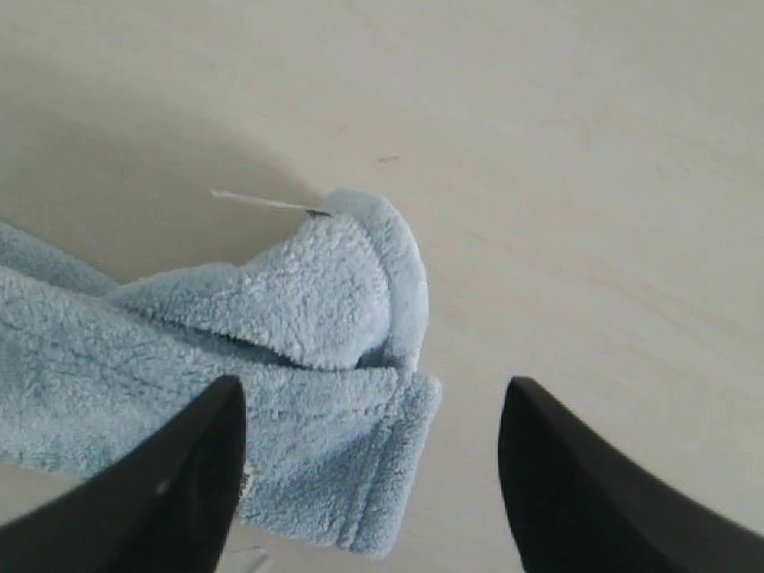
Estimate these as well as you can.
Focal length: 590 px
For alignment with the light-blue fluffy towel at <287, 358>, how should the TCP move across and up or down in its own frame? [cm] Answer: Left: 3.5 centimeters; down: 4.4 centimeters.
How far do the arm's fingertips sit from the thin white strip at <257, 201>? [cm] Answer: 17.2 centimeters.
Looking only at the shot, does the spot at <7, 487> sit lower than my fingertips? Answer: Yes.
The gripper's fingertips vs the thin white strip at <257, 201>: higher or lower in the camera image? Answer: Lower.
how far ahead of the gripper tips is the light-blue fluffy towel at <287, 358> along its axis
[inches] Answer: 4.1 inches.
